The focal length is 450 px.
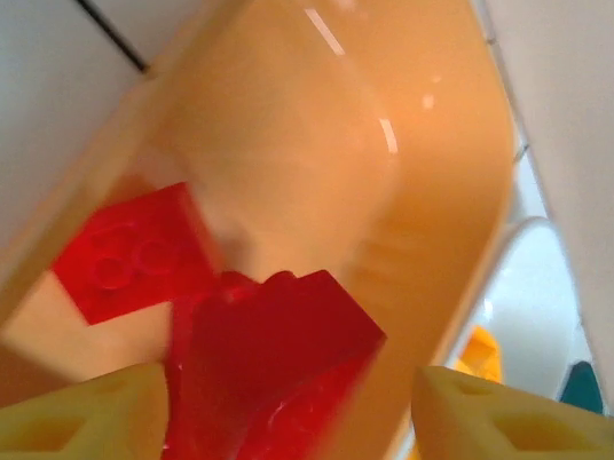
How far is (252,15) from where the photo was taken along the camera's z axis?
0.569 ft

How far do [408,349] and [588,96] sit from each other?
0.22 meters

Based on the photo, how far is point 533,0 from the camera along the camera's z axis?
270mm

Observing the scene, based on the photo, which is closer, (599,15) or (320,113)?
(320,113)

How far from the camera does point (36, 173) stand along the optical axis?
0.454ft

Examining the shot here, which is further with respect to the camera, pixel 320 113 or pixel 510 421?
pixel 320 113

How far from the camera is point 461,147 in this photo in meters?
0.21

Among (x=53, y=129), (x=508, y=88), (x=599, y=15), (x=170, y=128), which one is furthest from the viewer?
(x=508, y=88)

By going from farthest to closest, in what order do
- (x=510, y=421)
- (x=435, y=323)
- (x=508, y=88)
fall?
(x=508, y=88), (x=435, y=323), (x=510, y=421)

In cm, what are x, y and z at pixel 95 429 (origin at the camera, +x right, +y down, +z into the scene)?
(-3.1, 2.9, 6.4)

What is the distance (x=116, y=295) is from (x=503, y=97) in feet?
0.56

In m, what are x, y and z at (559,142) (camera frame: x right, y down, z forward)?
(0.190, -0.066, 0.349)

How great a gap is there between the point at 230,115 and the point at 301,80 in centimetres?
3.9

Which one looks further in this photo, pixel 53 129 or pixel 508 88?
pixel 508 88

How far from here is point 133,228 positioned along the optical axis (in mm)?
137

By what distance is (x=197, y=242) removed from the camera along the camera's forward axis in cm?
14.2

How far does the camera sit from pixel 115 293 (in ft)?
0.47

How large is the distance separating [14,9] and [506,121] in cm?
18.9

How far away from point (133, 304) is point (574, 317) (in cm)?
29.7

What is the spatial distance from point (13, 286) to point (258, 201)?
0.391 feet

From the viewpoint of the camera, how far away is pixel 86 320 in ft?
0.47

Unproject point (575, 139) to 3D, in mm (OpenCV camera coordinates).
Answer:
(195, -66, 337)

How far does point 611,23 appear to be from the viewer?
25.8 cm
